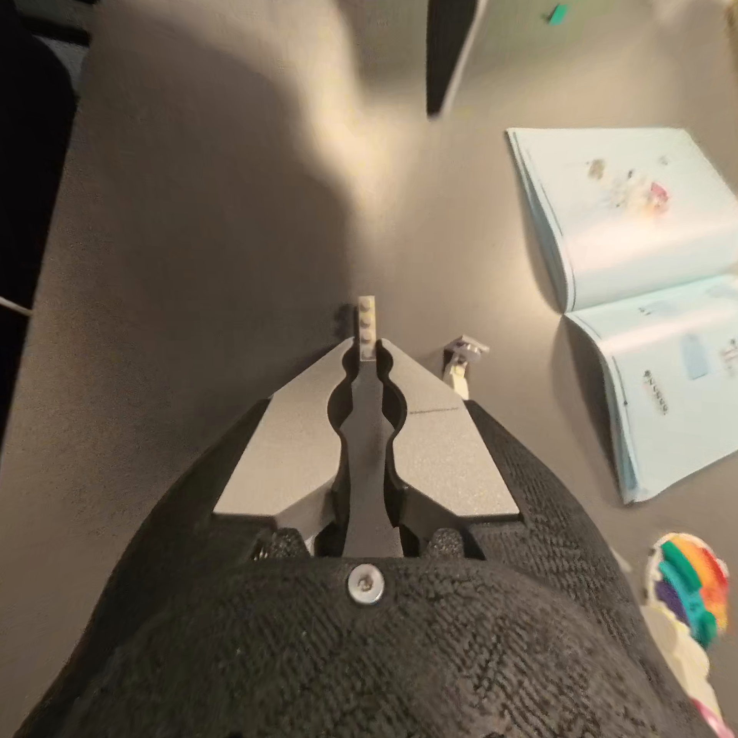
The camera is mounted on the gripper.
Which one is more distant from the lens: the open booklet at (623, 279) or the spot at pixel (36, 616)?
The open booklet at (623, 279).
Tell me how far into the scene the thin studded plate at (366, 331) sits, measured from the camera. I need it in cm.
15.1 centimetres.
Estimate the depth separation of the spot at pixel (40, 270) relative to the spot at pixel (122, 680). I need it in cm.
8.3 centimetres.
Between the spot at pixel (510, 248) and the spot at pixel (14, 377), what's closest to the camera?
The spot at pixel (14, 377).
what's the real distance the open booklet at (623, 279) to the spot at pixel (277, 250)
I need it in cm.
21.4 centimetres.
